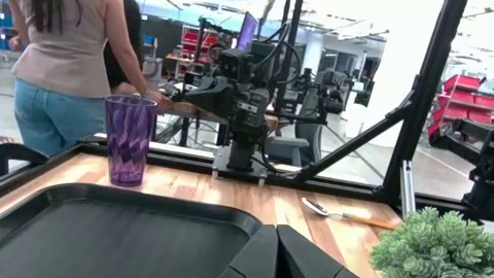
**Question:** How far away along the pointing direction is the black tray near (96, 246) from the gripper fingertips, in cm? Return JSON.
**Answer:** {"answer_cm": 28.3}

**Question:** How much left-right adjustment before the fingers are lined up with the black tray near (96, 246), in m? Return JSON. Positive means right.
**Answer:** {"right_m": -0.210}

